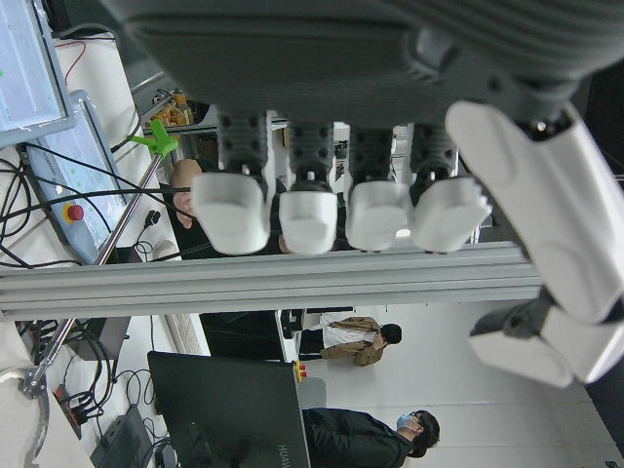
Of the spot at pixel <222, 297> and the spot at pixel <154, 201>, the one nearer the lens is the spot at pixel <222, 297>.
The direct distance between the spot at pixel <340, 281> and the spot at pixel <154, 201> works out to 0.880 m.
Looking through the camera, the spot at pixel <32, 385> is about 0.643 m away.
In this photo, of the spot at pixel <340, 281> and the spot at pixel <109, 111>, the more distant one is the spot at pixel <109, 111>.
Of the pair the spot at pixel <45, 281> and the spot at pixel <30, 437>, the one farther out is the spot at pixel <30, 437>.
